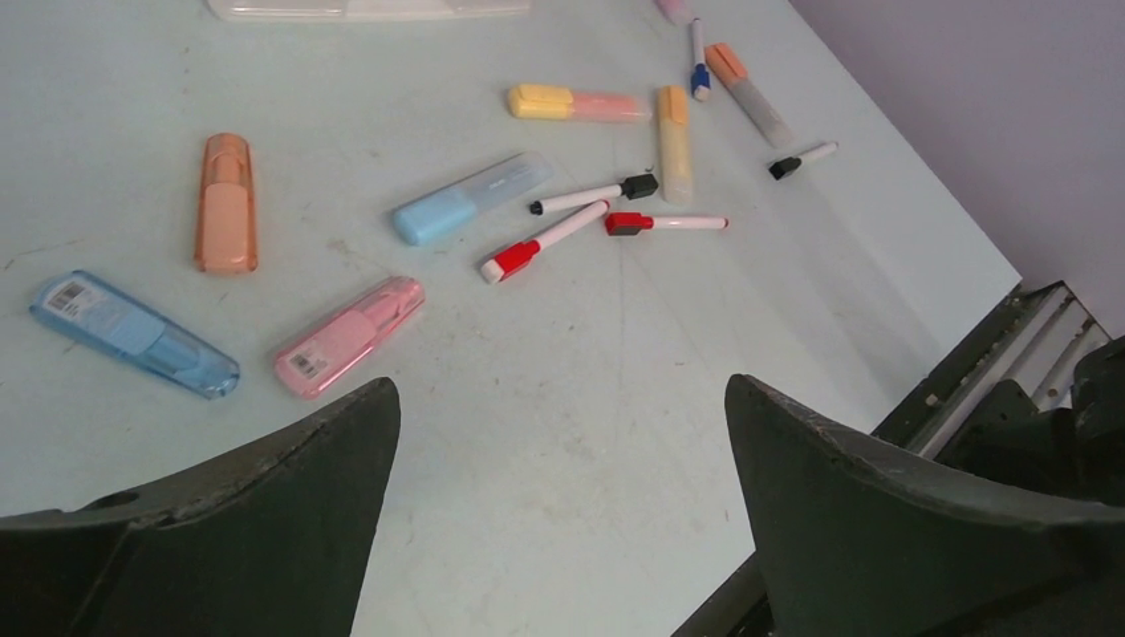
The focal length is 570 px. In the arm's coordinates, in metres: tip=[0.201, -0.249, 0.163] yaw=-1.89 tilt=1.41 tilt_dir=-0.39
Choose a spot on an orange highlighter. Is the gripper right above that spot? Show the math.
Orange highlighter: pixel (224, 202)
Going straight down, the gripper lands at: (441, 504)
Error right in the picture ≈ -0.126 m
Error up in the picture ≈ 0.134 m
Picture right, in the arm's axes = (cos(yaw), sin(yaw)) = (cos(-1.89), sin(-1.89)) = (-0.314, -0.949)
Picture up, in the arm's axes = (-sin(yaw), cos(yaw)) = (0.949, -0.314)
Move = error right × picture right + error up × picture up = -0.126 × (-0.314, -0.949) + 0.134 × (0.949, -0.314) = (0.167, 0.077) m
Goal = tip + move = (0.201, -0.249) + (0.167, 0.077) = (0.368, -0.172) m
Distance to move = √(0.167² + 0.077²) = 0.184 m
Lined up (within 0.02 m)? 0.184 ≥ 0.02, so no
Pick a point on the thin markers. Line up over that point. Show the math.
Thin markers: pixel (543, 242)
Going straight down, the gripper lands at: (441, 504)
Error right in the picture ≈ 0.045 m
Error up in the picture ≈ 0.159 m
Picture right, in the arm's axes = (cos(yaw), sin(yaw)) = (cos(-1.89), sin(-1.89)) = (-0.314, -0.949)
Picture up, in the arm's axes = (-sin(yaw), cos(yaw)) = (0.949, -0.314)
Move = error right × picture right + error up × picture up = 0.045 × (-0.314, -0.949) + 0.159 × (0.949, -0.314) = (0.137, -0.093) m
Goal = tip + move = (0.201, -0.249) + (0.137, -0.093) = (0.338, -0.342) m
Distance to move = √(0.137² + (-0.093)²) = 0.166 m
Lined up before moving (within 0.02 m)? 0.166 ≥ 0.02, so no
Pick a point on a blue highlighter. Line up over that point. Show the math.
Blue highlighter: pixel (133, 332)
Going straight down, the gripper lands at: (441, 504)
Error right in the picture ≈ -0.142 m
Error up in the picture ≈ 0.058 m
Picture right, in the arm's axes = (cos(yaw), sin(yaw)) = (cos(-1.89), sin(-1.89)) = (-0.314, -0.949)
Picture up, in the arm's axes = (-sin(yaw), cos(yaw)) = (0.949, -0.314)
Move = error right × picture right + error up × picture up = -0.142 × (-0.314, -0.949) + 0.058 × (0.949, -0.314) = (0.100, 0.117) m
Goal = tip + move = (0.201, -0.249) + (0.100, 0.117) = (0.301, -0.132) m
Distance to move = √(0.100² + 0.117²) = 0.154 m
Lined up before moving (within 0.02 m)? 0.154 ≥ 0.02, so no
